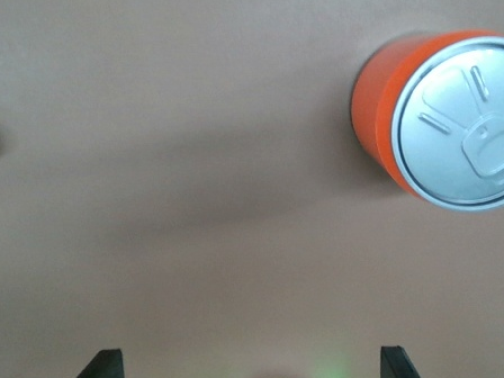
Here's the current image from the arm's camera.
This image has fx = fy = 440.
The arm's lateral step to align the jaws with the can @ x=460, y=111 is 17.9 cm right.
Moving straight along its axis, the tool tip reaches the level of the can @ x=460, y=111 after 25.0 cm.
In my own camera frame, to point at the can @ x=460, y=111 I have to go up.
